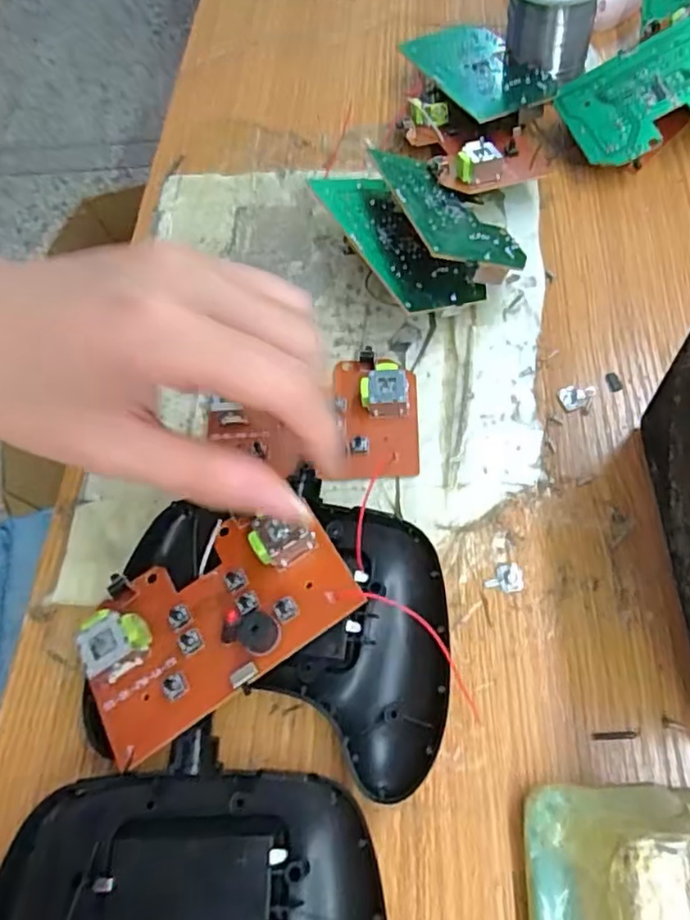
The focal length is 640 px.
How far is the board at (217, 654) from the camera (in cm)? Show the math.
Endpoints: (94, 704), (326, 535)
Physical span: about 9.9 cm
Apparent span = sqrt((326 - 94)^2 + (704 - 535)^2) = 287 px
Distance from the camera = focal length * physical span / apparent span = 640 * 9.9 / 287 = 22.1 cm
